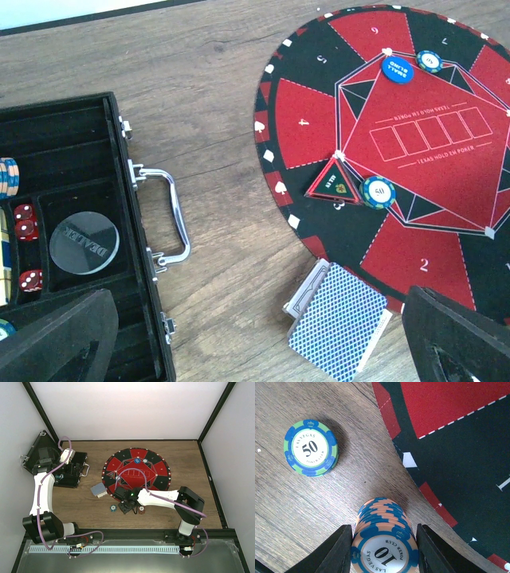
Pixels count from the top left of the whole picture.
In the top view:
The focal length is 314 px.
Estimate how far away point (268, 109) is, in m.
0.40
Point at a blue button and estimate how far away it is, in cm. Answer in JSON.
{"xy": [395, 69], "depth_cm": 45.1}
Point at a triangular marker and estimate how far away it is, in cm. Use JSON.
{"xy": [335, 181], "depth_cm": 36.9}
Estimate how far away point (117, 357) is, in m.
0.27
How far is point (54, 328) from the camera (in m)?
0.07
